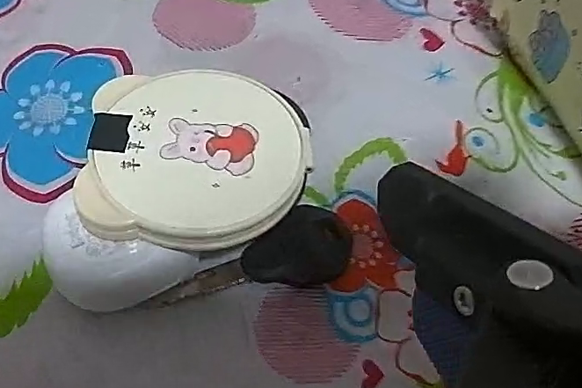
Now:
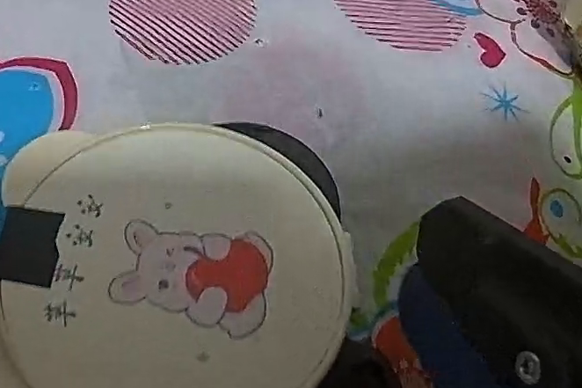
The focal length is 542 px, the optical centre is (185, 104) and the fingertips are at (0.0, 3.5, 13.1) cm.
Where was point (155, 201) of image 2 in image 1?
[186, 107]
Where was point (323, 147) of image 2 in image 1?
[300, 99]
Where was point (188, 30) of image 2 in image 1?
[208, 30]
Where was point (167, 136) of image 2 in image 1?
[194, 76]
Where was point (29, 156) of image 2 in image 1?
[108, 88]
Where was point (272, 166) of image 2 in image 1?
[259, 91]
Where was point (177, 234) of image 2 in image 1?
[200, 124]
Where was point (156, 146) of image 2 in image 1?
[186, 81]
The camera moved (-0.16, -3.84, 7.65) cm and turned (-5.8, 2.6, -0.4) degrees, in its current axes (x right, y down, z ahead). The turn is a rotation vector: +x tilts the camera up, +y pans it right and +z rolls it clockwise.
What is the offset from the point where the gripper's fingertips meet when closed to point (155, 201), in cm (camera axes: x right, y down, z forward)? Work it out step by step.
Same point in image 1: (186, 107)
Lens distortion: small
With the camera's turn undone = (186, 107) rotated by (5.8, -2.6, 0.4) degrees = (161, 52)
Disparity in y = 52 - 201 = -149 px
Pixels from centre = 52 - 104 = -52 px
Depth = (focal length · move down - pixels from centre · move ahead) / disparity = (542 · (-3.84) - (-52) · 7.65) / (-149) = (-2081.28 - (-397.8)) / (-149) = -1683.48 / (-149) = 11.3 cm
Right of the camera = (x - centre x) · depth / focal length = (155 - 185) · 11.3 / 542 = -0.6 cm
Down from the camera = (y - centre y) · depth / focal length = (201 - 104) · 11.3 / 542 = 2.0 cm
From the fingertips = (right, down, depth) - fingertips = (-0.6, 2.0, 11.3) - (0.0, 3.5, 13.1) = (-0.6, -1.5, -1.8) cm
Is that point where the fingertips would close? no
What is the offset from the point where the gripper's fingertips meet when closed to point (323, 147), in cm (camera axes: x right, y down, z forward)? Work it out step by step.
Same point in image 1: (300, 99)
Lens distortion: small
With the camera's turn undone = (300, 99) rotated by (5.8, -2.6, 0.4) degrees = (275, 45)
Disparity in y = 45 - 147 = -102 px
Pixels from centre = 45 - 104 = -59 px
Depth = (focal length · move down - pixels from centre · move ahead) / disparity = (542 · (-3.84) - (-59) · 7.65) / (-102) = (-2081.28 - (-451.35)) / (-102) = -1629.93 / (-102) = 16.0 cm
Right of the camera = (x - centre x) · depth / focal length = (323 - 185) · 16.0 / 542 = 4.1 cm
Down from the camera = (y - centre y) · depth / focal length = (147 - 104) · 16.0 / 542 = 1.3 cm
From the fingertips = (right, down, depth) - fingertips = (4.1, 1.3, 16.0) - (0.0, 3.5, 13.1) = (4.1, -2.2, 2.9) cm
Is that point where the fingertips would close? no
